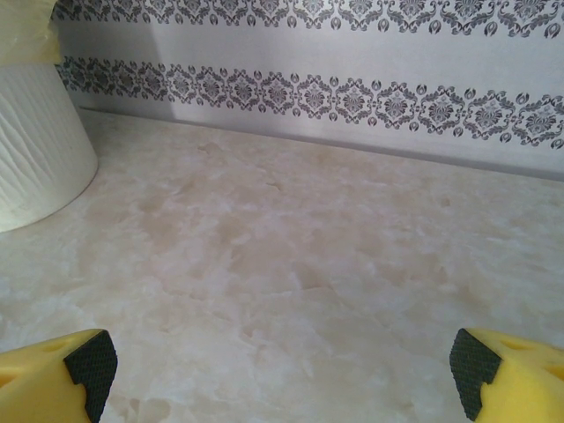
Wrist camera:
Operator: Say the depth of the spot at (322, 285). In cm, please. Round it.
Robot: About 37 cm from the camera.
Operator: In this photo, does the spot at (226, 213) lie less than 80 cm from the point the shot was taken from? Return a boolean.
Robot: True
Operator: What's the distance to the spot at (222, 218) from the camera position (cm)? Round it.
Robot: I'd say 46 cm.
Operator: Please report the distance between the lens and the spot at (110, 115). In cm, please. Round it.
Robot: Maybe 68 cm.
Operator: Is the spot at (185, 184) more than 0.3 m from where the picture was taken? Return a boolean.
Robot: True
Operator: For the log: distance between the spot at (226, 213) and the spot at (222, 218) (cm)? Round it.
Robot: Straight line: 1 cm.
